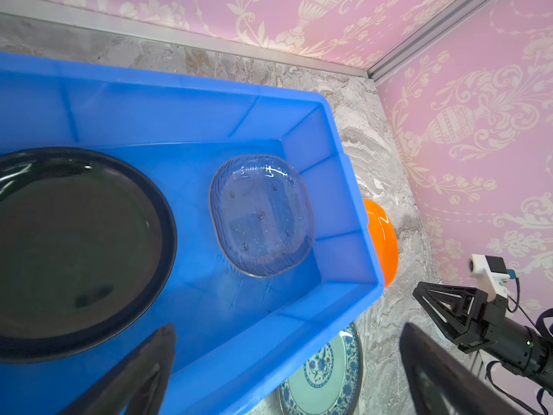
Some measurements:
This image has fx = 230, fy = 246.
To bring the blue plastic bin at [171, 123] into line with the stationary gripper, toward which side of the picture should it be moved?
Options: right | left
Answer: right
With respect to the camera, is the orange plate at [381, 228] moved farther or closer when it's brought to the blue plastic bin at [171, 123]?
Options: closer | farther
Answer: closer
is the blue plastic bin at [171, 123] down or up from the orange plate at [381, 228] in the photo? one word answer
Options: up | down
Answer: up
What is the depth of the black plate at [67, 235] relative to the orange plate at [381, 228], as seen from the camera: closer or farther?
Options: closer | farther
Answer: closer
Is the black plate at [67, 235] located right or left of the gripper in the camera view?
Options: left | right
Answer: left
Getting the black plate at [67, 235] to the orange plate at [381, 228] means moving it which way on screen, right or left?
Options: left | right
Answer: right
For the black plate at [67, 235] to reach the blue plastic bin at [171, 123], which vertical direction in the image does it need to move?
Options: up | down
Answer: up
